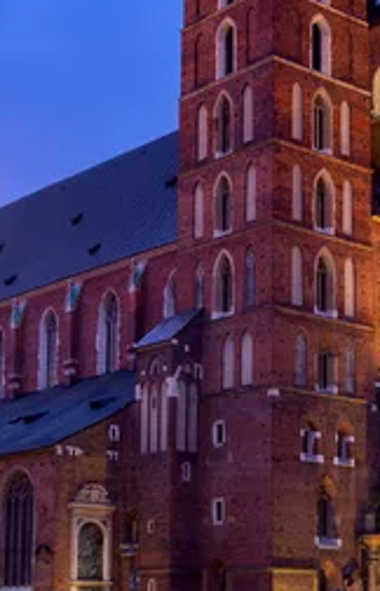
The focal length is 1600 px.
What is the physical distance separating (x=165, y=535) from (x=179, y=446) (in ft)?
10.9

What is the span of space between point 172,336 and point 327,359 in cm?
594

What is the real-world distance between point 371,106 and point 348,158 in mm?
6218

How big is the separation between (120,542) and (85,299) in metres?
14.6

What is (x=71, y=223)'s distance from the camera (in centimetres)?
7981

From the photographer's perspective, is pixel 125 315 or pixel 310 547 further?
pixel 125 315

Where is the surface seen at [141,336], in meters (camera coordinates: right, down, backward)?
(-2.03, 1.72, -68.19)

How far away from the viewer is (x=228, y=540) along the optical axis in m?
59.2

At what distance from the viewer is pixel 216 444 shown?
199 ft

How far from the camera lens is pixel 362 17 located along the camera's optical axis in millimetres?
65483

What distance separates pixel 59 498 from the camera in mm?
61801

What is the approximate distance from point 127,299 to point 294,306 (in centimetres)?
1201

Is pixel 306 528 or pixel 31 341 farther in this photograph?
pixel 31 341

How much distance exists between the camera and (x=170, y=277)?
6720cm

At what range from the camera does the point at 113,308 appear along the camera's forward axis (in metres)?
72.0

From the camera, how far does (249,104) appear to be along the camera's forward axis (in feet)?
205

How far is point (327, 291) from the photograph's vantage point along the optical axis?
6173 cm

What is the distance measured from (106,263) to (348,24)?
52.4ft

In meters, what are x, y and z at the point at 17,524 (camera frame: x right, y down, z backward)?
(-6.92, 9.14, -65.22)

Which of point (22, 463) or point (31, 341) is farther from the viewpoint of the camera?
point (31, 341)

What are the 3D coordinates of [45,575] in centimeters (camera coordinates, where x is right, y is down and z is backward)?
(-545, 1055, -6155)
